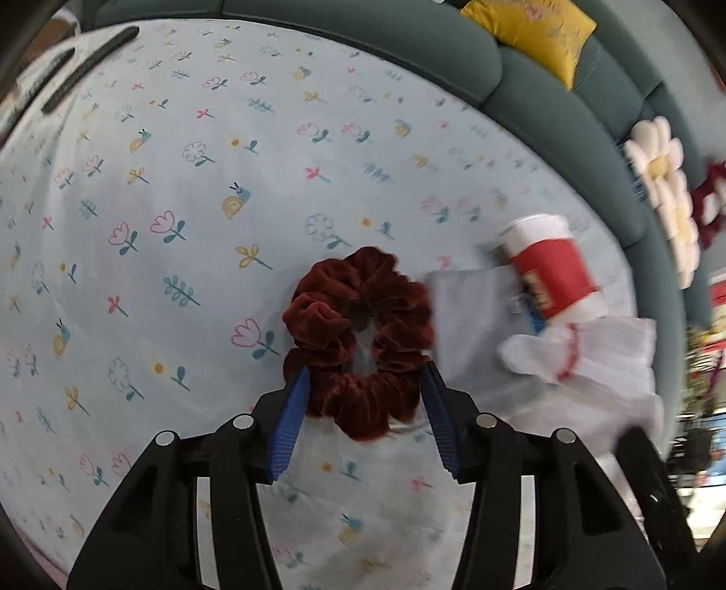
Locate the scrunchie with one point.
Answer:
(358, 341)

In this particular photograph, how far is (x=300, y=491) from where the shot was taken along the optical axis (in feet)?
0.375

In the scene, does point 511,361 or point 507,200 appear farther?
point 507,200

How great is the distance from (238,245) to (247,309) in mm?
34

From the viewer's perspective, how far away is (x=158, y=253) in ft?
0.383

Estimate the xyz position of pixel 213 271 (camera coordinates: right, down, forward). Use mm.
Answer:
(-75, -12, 125)

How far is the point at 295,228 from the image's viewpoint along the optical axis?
0.144m

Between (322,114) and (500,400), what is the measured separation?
8.59 inches

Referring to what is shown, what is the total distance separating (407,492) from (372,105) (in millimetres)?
268

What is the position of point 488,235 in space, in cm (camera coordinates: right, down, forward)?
(9.2, -4.4, 18.9)

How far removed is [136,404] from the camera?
0.097 m

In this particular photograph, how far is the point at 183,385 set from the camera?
10.9 centimetres

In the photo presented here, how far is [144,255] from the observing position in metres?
0.114

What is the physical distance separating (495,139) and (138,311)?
31.9 centimetres

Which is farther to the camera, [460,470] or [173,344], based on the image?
[173,344]

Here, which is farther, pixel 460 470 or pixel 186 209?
pixel 186 209

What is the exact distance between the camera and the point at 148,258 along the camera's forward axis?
114 mm

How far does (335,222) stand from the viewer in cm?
15.2
